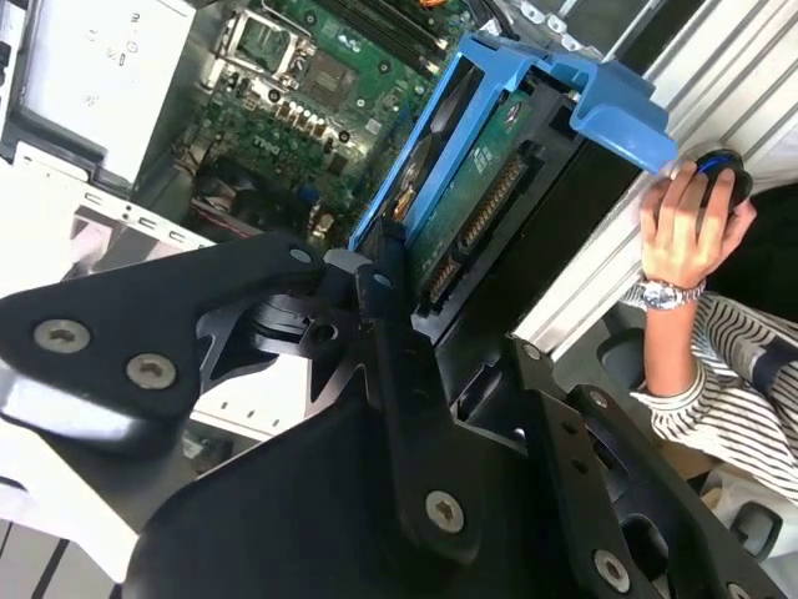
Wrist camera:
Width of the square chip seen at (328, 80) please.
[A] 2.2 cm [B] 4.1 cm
B
